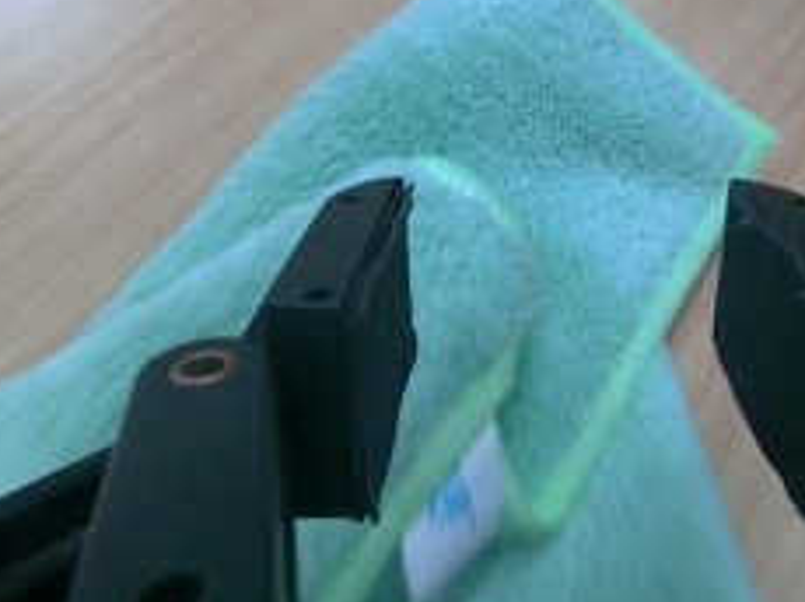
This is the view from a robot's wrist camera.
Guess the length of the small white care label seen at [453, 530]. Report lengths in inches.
1.2 inches
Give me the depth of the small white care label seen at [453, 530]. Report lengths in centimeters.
14.3 centimeters
